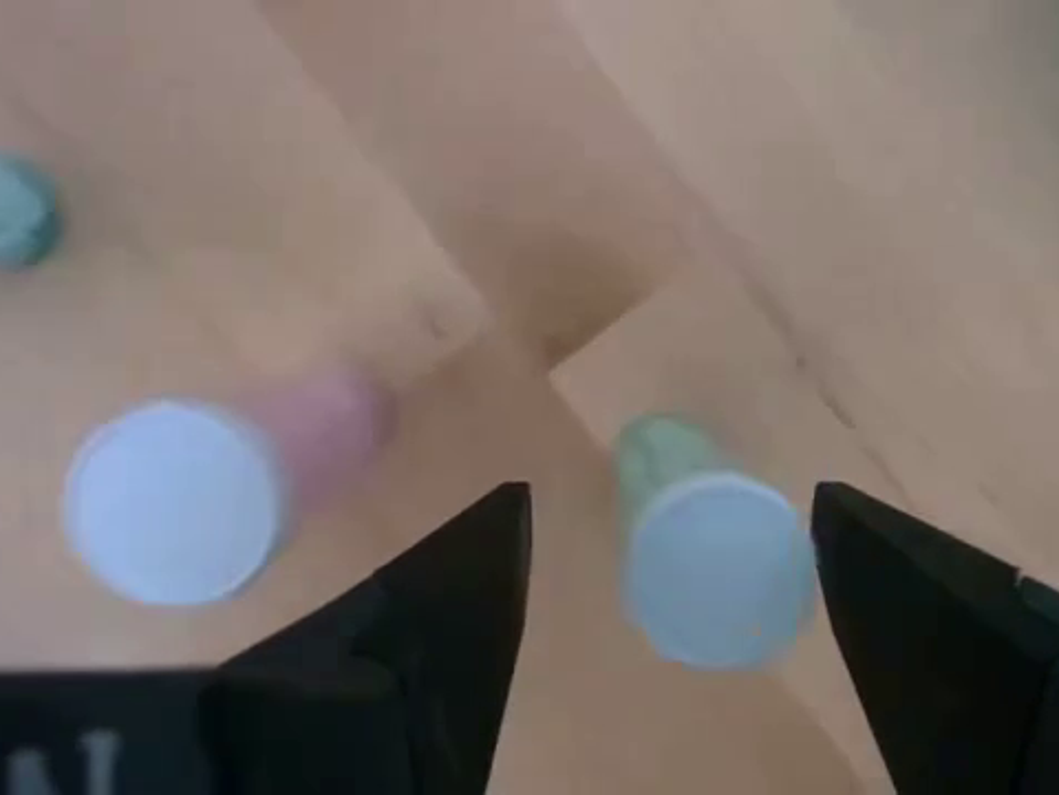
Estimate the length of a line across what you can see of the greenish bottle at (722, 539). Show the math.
Physical span ≈ 2.3 cm
Edge pixels: (626, 546), (807, 533)
Span in pixels = sqrt((807 - 626)^2 + (546 - 533)^2) = 181 px
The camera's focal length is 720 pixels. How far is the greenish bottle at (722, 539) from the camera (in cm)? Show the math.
Depth = focal length * physical span / span in pixels = 720 * 2.3 / 181 = 9.1 cm
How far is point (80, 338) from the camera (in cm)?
14.1
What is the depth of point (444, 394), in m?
0.146
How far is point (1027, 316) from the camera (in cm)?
14.9
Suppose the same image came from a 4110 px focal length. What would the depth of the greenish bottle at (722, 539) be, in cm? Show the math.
Depth = focal length * physical span / span in pixels = 4110 * 2.3 / 181 = 52.2 cm
